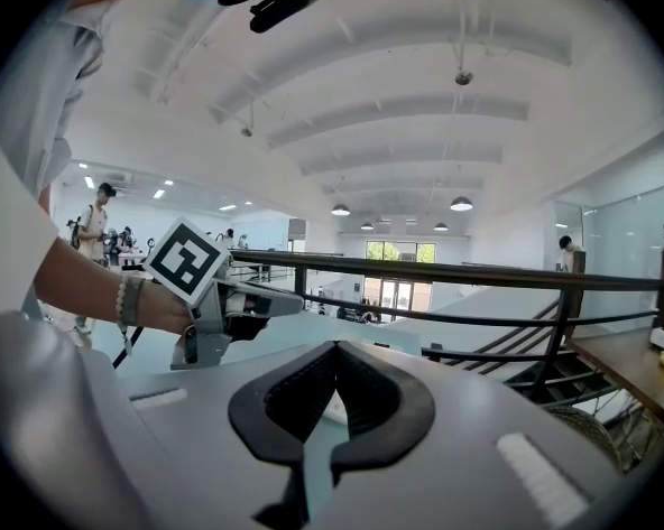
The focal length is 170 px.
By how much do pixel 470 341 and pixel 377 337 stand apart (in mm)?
2113

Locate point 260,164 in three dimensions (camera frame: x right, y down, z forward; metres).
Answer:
(-1.848, -2.583, 3.786)

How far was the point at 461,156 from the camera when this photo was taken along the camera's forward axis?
2965 millimetres

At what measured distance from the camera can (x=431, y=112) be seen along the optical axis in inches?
81.34

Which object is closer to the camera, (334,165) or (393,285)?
(334,165)

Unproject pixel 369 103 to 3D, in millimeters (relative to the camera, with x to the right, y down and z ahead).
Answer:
(663, -2891, 2276)

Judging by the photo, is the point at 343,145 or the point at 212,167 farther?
the point at 343,145

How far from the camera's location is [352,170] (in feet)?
15.397

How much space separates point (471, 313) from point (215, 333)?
2.431m

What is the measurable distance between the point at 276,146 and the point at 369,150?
2346 millimetres

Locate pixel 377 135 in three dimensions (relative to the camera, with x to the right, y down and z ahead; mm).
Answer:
(997, -2873, 3103)

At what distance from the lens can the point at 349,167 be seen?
4.323m

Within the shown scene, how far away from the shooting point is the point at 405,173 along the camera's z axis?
4333 millimetres

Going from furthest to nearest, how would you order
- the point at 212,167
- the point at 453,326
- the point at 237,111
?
the point at 212,167 > the point at 237,111 > the point at 453,326

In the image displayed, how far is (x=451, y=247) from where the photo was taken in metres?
5.396

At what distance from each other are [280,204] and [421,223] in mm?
4982

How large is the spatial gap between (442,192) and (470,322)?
5623 mm

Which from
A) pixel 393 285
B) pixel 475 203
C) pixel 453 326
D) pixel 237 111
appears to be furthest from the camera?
pixel 393 285

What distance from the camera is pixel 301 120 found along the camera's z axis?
281.3 cm

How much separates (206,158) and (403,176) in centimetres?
517.0

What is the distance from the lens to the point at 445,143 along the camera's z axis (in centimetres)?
275.1

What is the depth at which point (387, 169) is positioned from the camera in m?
4.337
